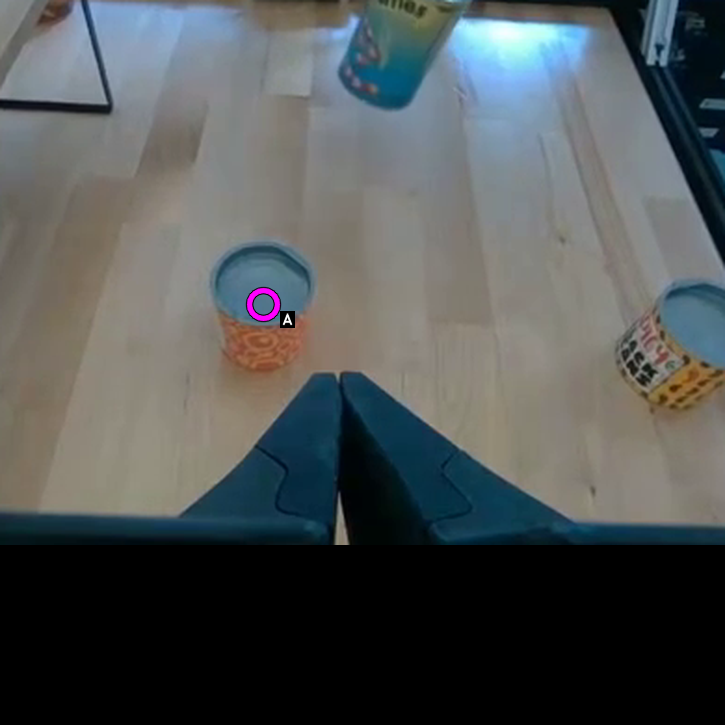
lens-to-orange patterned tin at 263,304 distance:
37.5 cm
